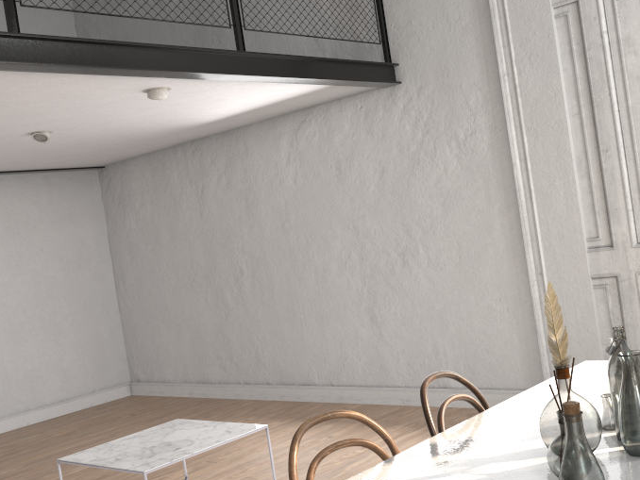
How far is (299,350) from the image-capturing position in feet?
23.9

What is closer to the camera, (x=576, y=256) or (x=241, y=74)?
(x=241, y=74)

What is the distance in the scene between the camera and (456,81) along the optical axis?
5907mm

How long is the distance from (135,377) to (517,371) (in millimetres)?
4684

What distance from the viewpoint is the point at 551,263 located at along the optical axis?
5.55 meters

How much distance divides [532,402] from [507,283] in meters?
3.10

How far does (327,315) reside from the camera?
701 centimetres

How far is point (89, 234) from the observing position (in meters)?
8.93

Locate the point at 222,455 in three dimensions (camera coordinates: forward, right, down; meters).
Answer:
(5.85, -0.68, 1.50)

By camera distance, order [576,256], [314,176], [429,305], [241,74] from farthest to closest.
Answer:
1. [314,176]
2. [429,305]
3. [576,256]
4. [241,74]

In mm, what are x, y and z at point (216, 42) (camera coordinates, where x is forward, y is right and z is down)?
(7572, -927, -1773)

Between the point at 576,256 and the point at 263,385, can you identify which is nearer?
the point at 576,256

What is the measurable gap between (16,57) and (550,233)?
343cm

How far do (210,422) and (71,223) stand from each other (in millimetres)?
4326

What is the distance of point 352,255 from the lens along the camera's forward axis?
6748 millimetres

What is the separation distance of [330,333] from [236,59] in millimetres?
2738

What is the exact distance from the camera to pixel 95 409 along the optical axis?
8.50m

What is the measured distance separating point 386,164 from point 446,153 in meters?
0.56

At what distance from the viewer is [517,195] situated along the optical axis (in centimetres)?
561

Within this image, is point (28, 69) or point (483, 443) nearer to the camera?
point (483, 443)

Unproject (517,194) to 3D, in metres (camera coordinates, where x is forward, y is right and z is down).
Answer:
(5.62, 1.34, -0.31)

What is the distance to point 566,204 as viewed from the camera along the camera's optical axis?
543 cm

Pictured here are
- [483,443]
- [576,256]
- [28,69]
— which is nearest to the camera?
[483,443]
